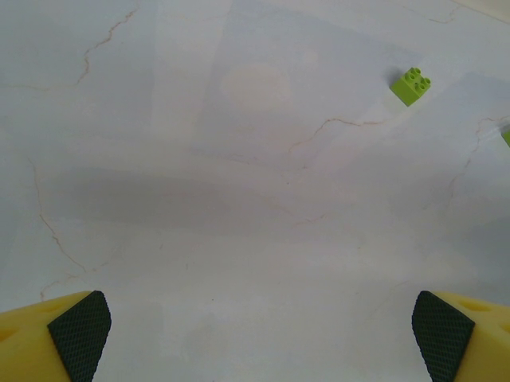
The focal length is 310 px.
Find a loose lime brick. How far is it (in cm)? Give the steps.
Pixel: (411, 85)
Opposite edges: (398, 98), (421, 75)
Size in pixels = √((421 − 398)² + (98 − 75)²) = 33 px
Real size ≈ 3.7 cm
Depth = focal length × real size ÷ size in pixels = 310 × 3.7 ÷ 33 = 34.8 cm
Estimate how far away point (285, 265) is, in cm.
24.1
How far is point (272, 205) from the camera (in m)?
0.256
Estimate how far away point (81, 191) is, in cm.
21.3
